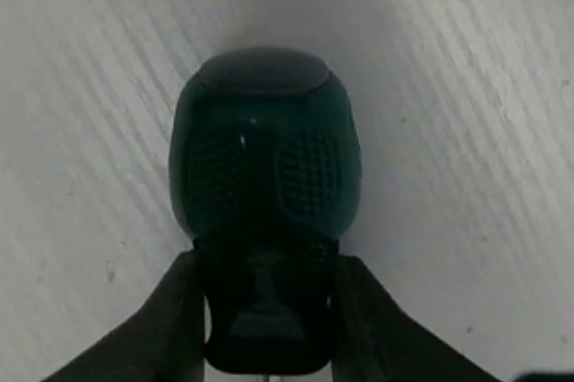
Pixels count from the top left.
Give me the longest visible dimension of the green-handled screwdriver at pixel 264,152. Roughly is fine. 6 cm
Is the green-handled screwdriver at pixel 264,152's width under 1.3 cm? no
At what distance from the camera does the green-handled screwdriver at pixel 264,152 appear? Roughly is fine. 12 cm
